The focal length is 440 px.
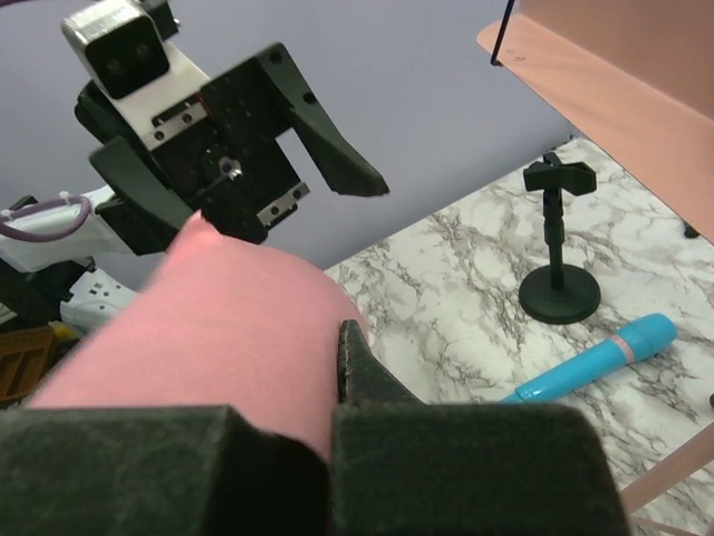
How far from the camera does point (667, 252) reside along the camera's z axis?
632mm

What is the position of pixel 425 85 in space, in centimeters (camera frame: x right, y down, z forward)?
(11.8, -33.5, 78.6)

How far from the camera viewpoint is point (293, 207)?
31.8 centimetres

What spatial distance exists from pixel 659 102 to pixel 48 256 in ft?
1.764

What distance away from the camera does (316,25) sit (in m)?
0.672

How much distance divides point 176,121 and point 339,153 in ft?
0.338

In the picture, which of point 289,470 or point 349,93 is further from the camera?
point 349,93

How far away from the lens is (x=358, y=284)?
80.9 cm

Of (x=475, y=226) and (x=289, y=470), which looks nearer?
(x=289, y=470)

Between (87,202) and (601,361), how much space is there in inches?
22.78

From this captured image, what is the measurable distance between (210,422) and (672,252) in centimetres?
75.7

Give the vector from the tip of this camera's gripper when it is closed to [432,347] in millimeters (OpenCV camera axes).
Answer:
(113, 94, 501)

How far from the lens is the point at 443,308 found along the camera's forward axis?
0.698 m

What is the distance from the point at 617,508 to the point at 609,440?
21.53 inches

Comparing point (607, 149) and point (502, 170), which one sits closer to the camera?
point (607, 149)

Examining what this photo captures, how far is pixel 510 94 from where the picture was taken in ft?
2.809

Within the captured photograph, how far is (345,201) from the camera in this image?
85.3cm

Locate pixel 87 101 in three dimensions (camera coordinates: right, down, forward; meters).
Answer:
(-0.190, -0.118, 0.300)

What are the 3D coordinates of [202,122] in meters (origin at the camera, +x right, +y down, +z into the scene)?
(-0.100, -0.095, 0.276)

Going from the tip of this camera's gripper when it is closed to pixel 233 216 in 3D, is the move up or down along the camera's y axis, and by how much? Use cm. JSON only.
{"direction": "up", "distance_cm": 5.6}

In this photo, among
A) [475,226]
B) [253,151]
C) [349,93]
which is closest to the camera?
[253,151]

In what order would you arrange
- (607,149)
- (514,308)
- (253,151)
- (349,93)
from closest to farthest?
(607,149) → (253,151) → (514,308) → (349,93)

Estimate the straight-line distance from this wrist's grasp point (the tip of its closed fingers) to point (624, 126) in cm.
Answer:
12.4

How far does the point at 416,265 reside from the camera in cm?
79.1

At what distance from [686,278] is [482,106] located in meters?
0.469

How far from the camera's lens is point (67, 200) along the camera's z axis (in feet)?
1.413

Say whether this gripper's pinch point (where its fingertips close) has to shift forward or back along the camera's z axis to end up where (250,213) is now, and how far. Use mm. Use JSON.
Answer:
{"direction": "forward", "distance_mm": 144}
